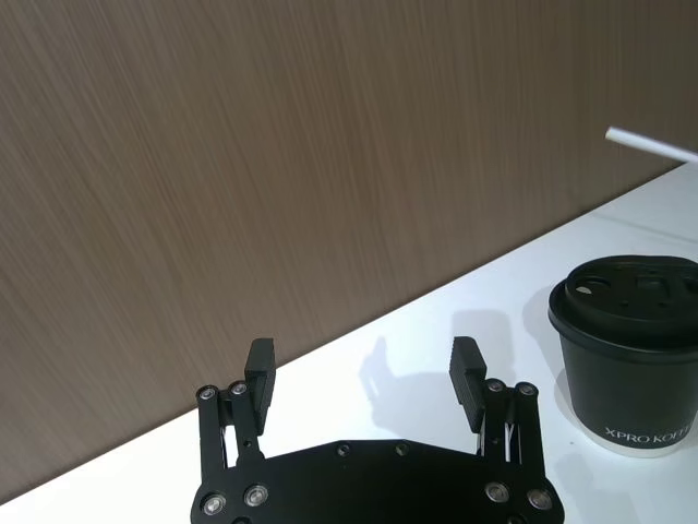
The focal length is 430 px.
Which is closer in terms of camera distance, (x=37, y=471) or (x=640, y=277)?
(x=640, y=277)

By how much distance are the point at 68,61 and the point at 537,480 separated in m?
0.35

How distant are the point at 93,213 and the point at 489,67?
0.39 metres

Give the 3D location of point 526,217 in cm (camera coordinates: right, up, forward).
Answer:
(21.8, 5.7, 52.4)

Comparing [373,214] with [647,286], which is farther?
[373,214]

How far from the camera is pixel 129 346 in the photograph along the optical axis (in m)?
0.36

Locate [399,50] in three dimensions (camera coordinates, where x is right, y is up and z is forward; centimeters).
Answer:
(4.7, 19.4, 38.8)

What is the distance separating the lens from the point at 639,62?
52.1cm

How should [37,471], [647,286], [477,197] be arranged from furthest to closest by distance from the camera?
[477,197]
[37,471]
[647,286]

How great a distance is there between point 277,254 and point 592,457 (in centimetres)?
28.7

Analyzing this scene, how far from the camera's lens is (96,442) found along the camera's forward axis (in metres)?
0.38

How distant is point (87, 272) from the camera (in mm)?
334

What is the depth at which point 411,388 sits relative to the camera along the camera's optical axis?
1.193 ft

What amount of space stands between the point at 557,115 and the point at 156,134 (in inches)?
16.95

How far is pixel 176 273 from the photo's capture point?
364 mm

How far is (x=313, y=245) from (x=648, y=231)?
1.247ft

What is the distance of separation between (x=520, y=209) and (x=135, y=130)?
418mm

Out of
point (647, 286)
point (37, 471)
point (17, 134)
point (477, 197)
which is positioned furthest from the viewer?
point (477, 197)

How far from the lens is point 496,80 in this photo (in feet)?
1.45

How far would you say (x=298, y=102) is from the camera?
0.36 m

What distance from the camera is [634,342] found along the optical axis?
0.22 metres

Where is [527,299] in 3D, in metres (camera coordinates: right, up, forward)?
(0.179, -0.035, 0.428)

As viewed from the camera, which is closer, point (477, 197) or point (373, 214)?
point (373, 214)
